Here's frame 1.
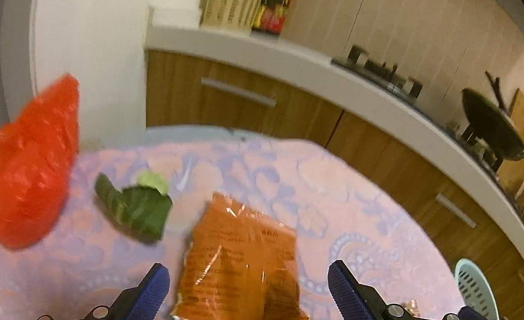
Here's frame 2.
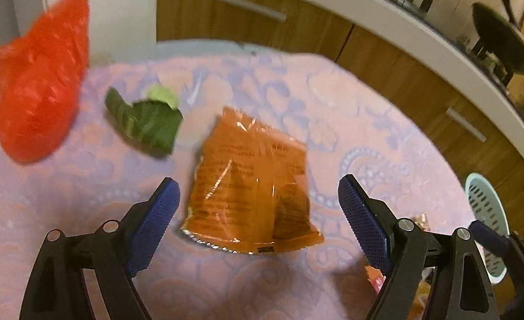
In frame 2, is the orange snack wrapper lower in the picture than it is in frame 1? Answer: No
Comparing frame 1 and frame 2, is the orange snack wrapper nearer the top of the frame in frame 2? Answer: Yes
